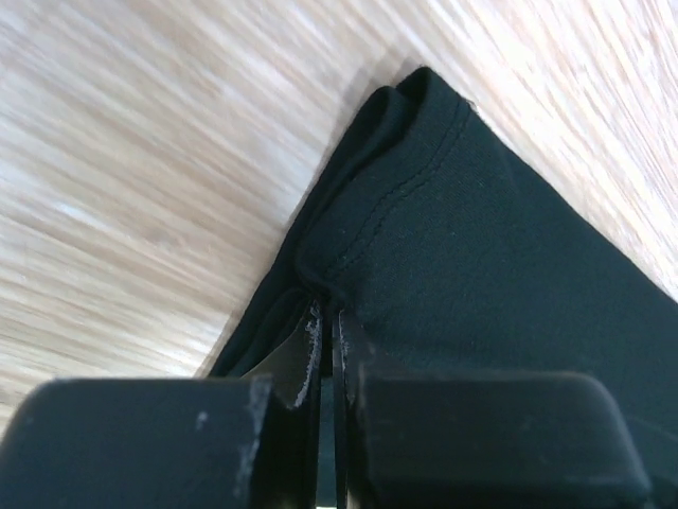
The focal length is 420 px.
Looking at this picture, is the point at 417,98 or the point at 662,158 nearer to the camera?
the point at 417,98

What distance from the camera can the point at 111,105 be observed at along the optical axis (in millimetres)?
107

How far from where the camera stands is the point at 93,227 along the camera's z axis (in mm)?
117

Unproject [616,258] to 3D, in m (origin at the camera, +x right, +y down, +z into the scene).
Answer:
(0.140, 0.001, 0.210)

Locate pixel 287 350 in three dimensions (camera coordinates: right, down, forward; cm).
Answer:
(-1.2, 2.2, 9.7)

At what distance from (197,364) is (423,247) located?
0.308ft

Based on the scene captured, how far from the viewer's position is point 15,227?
0.110 meters

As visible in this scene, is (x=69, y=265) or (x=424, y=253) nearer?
(x=69, y=265)

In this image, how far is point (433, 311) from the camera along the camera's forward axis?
0.176 meters

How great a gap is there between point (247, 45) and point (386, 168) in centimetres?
5.8

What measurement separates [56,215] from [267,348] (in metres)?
0.077

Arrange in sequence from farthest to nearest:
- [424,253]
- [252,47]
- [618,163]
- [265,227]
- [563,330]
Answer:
[563,330] > [618,163] > [424,253] > [265,227] > [252,47]

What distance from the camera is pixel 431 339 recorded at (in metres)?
0.181

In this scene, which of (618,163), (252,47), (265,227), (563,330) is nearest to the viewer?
(252,47)

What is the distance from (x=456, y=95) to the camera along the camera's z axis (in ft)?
0.461

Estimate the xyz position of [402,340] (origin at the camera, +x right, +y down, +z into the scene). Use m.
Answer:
(0.026, 0.035, 0.174)

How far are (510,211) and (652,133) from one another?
81 mm

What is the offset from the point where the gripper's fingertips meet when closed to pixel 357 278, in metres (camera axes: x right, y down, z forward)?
(0.010, -0.010, 0.005)

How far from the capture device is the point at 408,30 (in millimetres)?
128

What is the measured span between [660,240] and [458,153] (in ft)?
0.490

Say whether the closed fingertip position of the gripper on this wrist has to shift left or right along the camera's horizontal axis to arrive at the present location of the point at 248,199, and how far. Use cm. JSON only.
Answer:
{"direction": "left", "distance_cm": 2.5}

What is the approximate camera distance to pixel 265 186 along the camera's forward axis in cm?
13.1

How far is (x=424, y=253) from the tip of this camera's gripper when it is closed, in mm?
43

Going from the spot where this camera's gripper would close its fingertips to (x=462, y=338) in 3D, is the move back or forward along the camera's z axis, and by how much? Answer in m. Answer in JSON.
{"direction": "forward", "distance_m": 0.039}

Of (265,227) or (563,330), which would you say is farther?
(563,330)

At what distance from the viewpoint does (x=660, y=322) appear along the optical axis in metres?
0.247

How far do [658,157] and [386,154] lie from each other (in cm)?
14.4
